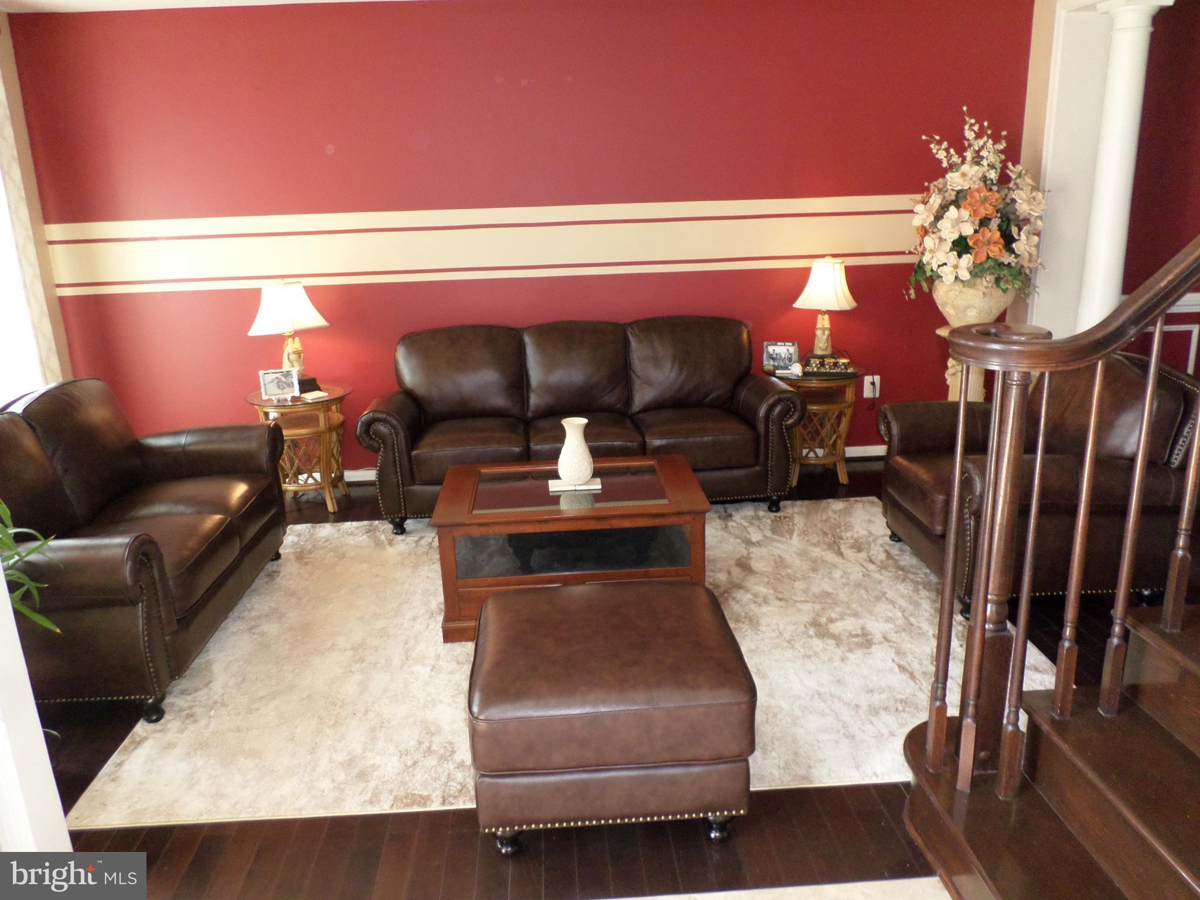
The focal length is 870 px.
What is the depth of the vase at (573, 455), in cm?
348.8
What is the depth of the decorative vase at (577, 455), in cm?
348.8
